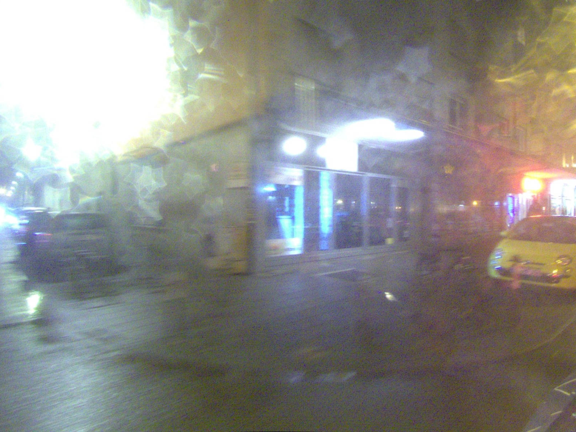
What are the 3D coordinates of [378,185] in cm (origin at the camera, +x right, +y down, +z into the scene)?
(354, -115, 1415)

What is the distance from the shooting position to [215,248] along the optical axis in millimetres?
8818

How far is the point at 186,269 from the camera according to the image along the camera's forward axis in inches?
337

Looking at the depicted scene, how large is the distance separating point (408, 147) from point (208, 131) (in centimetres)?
673

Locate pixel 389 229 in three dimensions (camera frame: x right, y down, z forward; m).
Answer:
(3.89, 0.50, 13.84)

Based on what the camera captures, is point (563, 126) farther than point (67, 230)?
Yes

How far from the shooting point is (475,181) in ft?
53.4

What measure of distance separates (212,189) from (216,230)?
4.34 ft

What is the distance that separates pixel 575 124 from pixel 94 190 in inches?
1328

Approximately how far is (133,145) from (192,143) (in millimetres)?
4998

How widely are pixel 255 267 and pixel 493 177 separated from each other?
1491cm

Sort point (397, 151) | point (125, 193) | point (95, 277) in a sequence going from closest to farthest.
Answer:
point (95, 277) < point (397, 151) < point (125, 193)

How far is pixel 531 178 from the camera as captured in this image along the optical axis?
21.1 meters

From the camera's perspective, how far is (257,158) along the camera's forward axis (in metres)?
8.21

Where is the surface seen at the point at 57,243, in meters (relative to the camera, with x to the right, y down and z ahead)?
(-5.43, 0.63, 8.29)

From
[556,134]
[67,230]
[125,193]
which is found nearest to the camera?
[67,230]

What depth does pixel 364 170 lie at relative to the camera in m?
10.9

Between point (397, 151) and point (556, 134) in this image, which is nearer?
point (397, 151)

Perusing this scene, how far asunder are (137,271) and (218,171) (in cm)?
318

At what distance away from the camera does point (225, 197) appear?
9.09m

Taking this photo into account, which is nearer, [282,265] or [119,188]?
[282,265]

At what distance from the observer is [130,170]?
1449 cm

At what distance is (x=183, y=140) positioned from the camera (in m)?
10.9
